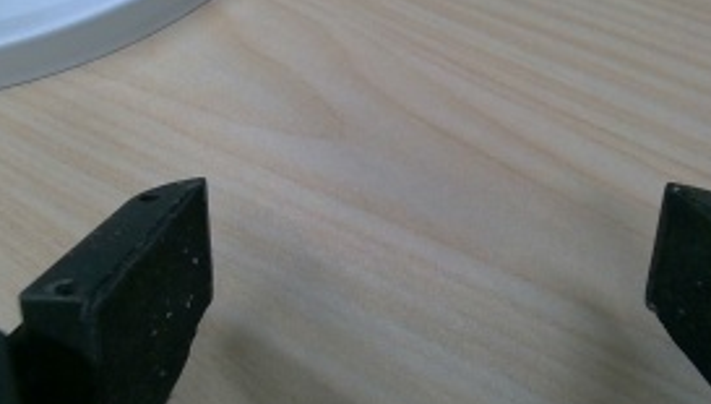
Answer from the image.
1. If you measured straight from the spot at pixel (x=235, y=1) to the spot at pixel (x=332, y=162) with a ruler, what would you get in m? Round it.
around 0.06m
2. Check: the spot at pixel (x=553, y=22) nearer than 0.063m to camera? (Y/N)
N
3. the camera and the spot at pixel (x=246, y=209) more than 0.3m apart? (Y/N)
N
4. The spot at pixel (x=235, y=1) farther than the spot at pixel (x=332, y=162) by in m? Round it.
around 0.03m
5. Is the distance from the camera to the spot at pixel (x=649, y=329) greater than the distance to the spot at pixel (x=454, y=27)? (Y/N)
N
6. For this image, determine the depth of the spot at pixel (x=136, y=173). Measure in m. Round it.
around 0.12m
